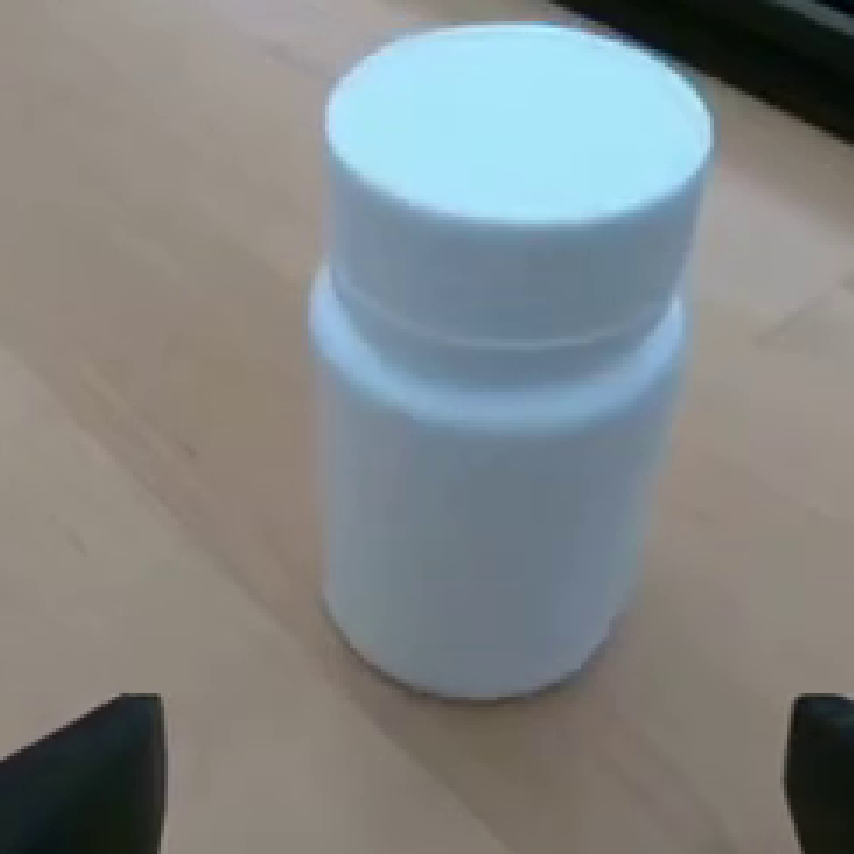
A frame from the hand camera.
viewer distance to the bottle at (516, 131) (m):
0.103
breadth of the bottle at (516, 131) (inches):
1.5
